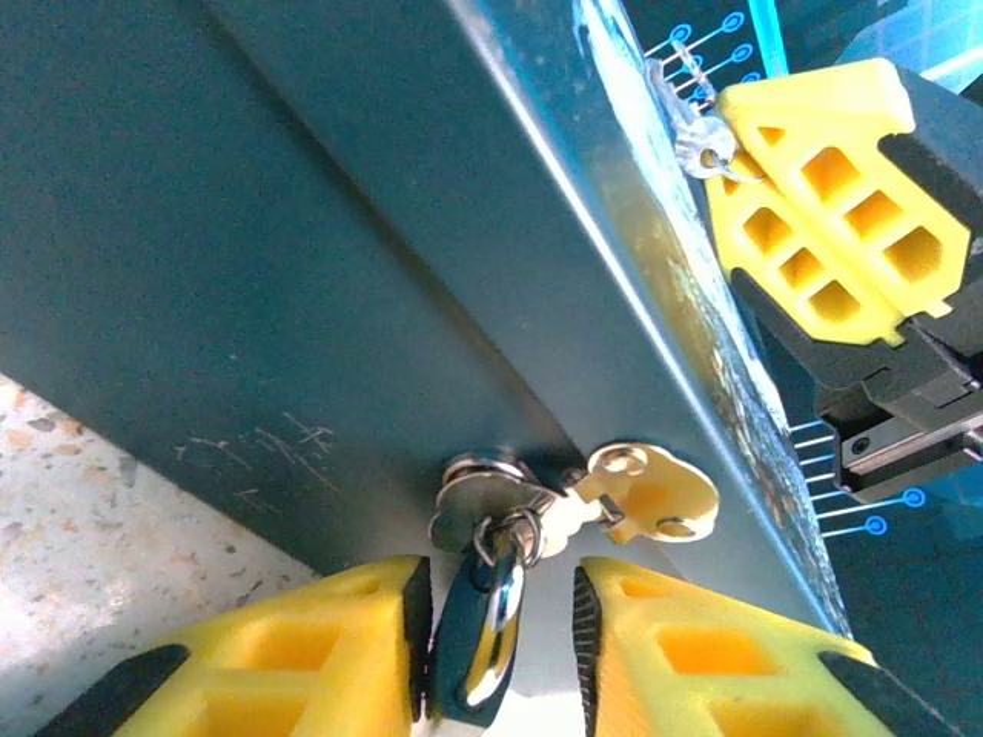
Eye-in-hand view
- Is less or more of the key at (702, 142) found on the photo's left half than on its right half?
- Less.
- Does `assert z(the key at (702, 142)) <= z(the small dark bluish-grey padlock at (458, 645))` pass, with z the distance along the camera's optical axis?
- No.
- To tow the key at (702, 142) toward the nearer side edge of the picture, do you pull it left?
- No.
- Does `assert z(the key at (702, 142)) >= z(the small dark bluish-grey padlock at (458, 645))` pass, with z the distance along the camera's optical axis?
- Yes.
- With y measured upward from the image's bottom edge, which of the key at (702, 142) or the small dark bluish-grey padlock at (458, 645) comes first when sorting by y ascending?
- The small dark bluish-grey padlock.
